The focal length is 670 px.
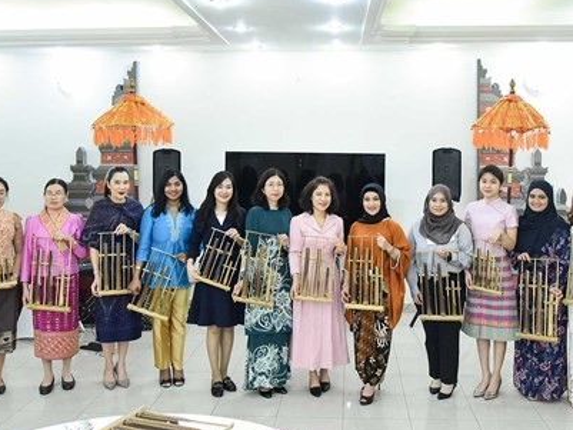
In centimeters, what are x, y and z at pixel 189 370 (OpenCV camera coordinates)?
(-73, 117, 510)

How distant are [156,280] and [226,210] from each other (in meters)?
0.65

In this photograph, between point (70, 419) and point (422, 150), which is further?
point (422, 150)

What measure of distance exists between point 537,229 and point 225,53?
438 cm

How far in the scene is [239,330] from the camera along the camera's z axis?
6.65 metres

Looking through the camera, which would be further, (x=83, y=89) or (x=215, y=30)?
(x=83, y=89)

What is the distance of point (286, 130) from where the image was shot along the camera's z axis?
288 inches

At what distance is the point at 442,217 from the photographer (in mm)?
4147

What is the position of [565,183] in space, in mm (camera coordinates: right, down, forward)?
(2978, -337, 7048)

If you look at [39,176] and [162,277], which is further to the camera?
[39,176]

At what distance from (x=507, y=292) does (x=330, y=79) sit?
377cm

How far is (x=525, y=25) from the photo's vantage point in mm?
6736

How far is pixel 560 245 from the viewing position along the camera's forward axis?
402 cm

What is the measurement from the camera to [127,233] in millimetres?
4440

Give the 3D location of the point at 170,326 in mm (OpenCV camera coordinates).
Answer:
(-782, 756, 4614)

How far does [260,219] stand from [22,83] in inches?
177

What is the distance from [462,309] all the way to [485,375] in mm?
560

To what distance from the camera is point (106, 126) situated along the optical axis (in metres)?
6.43

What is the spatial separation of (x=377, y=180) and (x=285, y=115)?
49.0 inches

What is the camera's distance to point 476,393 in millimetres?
4364

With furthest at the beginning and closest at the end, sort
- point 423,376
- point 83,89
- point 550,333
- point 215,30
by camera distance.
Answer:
1. point 83,89
2. point 215,30
3. point 423,376
4. point 550,333

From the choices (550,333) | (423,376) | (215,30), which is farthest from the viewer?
(215,30)

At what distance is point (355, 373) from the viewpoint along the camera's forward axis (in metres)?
4.97
